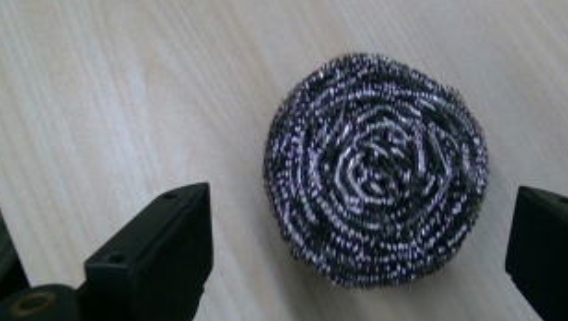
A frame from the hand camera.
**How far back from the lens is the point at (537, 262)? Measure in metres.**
0.080 metres from the camera.

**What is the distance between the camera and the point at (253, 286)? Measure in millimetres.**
Roughly 131 millimetres from the viewpoint.

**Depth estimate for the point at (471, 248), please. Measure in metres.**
I'd estimate 0.123 metres.

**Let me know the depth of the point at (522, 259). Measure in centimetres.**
Maybe 8.5 centimetres.

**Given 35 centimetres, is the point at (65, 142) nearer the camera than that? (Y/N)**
Y

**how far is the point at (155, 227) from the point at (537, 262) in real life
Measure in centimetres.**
approx 7.8 centimetres

